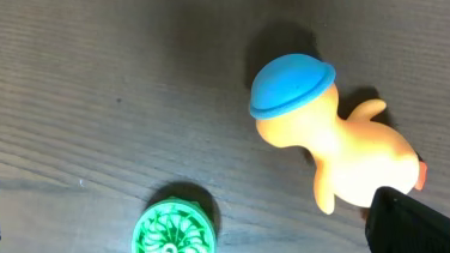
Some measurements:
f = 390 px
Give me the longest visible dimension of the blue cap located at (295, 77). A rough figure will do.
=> About 5 cm.
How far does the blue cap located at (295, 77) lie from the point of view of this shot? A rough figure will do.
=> About 21 cm.
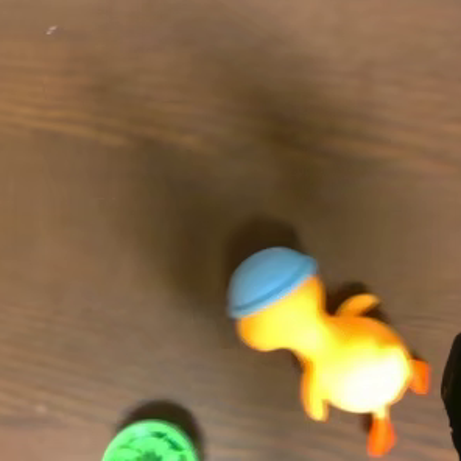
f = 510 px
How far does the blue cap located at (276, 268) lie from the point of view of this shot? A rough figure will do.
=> About 27 cm.
